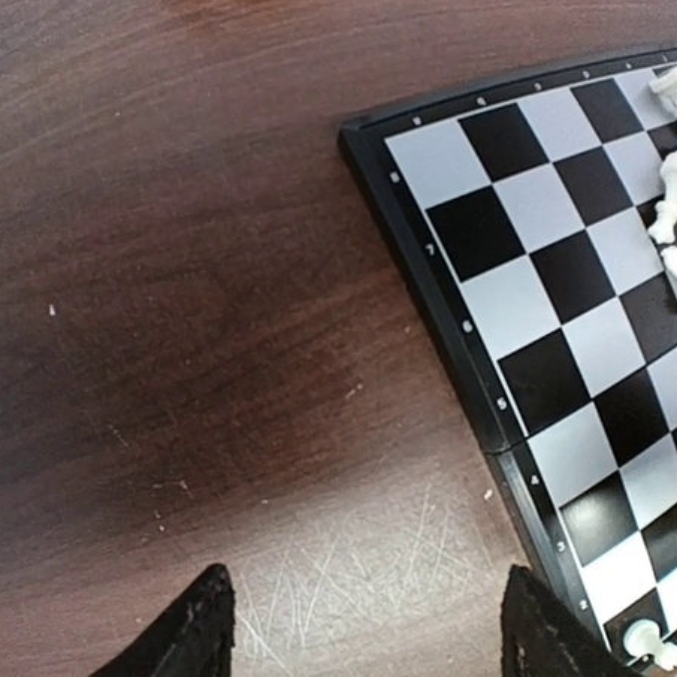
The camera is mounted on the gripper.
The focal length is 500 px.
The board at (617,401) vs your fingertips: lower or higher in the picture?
Higher.
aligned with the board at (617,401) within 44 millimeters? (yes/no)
No.
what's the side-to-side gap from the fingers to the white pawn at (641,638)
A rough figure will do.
0.12 meters right.
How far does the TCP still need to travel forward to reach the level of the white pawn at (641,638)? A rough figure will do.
0.04 meters.
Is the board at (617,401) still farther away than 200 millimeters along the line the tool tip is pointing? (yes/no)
No.
